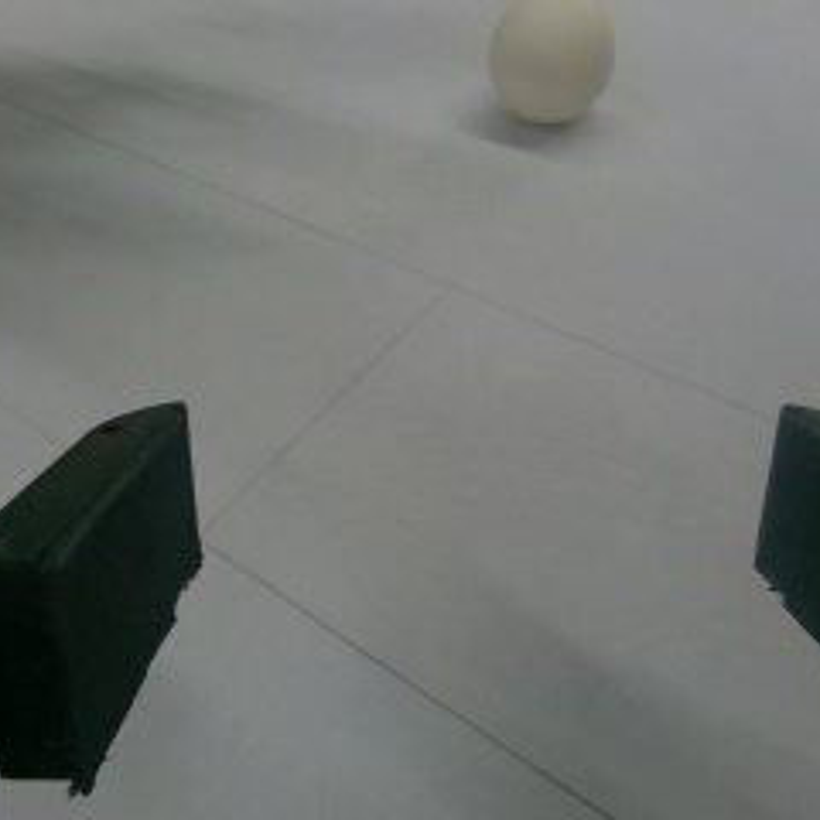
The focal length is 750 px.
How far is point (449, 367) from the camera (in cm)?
17.7
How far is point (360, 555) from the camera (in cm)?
14.3
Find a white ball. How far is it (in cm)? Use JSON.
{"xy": [551, 42], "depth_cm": 22.1}
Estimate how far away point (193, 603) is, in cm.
13.7
